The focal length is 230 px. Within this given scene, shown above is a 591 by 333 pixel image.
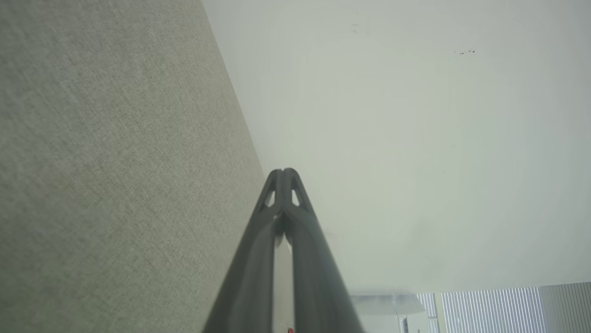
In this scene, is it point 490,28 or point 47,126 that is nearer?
point 47,126

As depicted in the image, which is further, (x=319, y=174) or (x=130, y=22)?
(x=319, y=174)

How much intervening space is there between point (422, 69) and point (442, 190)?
1.483 feet

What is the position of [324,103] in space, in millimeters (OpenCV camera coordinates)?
(79, -173, 630)

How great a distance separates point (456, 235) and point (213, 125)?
98.8 centimetres

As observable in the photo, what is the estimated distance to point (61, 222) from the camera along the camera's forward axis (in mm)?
124

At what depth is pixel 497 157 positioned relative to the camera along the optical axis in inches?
28.59

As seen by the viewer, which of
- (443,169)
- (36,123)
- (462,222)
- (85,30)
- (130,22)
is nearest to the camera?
(36,123)

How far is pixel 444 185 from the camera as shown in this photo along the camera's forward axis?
31.53 inches

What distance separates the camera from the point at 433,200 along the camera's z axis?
84.0 cm

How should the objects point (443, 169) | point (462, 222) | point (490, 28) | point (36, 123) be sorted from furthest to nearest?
point (462, 222)
point (443, 169)
point (490, 28)
point (36, 123)

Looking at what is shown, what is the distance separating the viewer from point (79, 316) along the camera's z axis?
0.131 metres

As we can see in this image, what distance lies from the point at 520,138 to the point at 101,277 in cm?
98.7

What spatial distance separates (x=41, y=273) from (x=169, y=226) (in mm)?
92

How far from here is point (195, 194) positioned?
244mm

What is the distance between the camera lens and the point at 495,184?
0.782 meters

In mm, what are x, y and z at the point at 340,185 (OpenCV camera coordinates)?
(154, 66, 806)

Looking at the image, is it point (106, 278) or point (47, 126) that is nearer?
point (47, 126)

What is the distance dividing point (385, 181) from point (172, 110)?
718 mm

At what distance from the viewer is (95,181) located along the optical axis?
0.475 ft

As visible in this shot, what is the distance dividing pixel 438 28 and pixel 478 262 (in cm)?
92.4

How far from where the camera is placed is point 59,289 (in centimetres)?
12.2

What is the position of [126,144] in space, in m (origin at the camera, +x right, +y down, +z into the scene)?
(-0.127, -0.017, 0.169)
